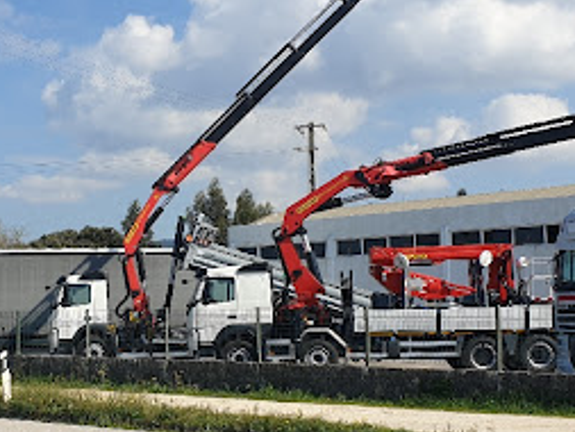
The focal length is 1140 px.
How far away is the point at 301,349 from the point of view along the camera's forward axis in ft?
86.4

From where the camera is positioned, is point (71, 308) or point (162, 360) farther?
point (71, 308)

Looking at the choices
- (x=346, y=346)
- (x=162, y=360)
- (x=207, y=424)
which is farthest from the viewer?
(x=346, y=346)

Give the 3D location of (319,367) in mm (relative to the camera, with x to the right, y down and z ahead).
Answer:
(530, 2568, 19508)

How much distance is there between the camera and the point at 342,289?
27585 mm

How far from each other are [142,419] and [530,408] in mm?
5775

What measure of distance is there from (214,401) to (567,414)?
5541 mm

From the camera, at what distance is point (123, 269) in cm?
3170

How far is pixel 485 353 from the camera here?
86.5 ft

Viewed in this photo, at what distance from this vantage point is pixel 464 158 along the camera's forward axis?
2735cm

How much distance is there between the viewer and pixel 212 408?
665 inches

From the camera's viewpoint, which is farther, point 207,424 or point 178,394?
point 178,394

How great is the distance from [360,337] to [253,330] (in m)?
2.47

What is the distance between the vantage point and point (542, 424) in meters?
15.8

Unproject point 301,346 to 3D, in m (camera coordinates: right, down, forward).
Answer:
(0.30, 3.00, 26.33)

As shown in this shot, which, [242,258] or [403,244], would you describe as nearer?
[242,258]

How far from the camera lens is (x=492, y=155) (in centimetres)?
2712

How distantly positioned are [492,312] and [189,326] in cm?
702

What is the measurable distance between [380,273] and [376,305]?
0.85 m

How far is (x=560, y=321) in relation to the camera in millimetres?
21688

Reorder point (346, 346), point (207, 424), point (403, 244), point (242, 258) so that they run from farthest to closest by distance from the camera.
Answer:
point (403, 244) → point (242, 258) → point (346, 346) → point (207, 424)

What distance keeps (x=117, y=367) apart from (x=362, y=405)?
5631 mm

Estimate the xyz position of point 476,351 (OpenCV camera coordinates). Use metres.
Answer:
(4.19, 3.06, 26.40)
